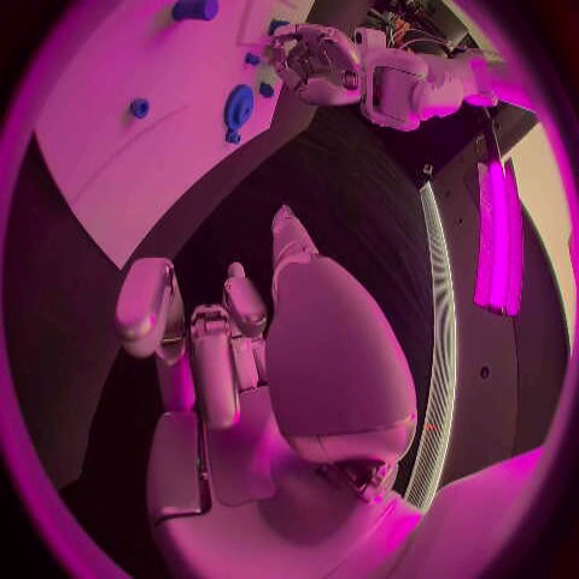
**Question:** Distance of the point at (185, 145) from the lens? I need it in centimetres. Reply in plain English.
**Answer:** Around 15.5 centimeters.

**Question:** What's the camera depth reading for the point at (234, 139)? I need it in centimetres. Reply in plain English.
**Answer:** The camera is 22.3 centimeters from the point at (234, 139).

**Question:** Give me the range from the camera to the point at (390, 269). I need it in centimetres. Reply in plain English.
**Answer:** The depth is 98.0 centimeters.

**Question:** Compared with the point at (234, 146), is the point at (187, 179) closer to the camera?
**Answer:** Yes

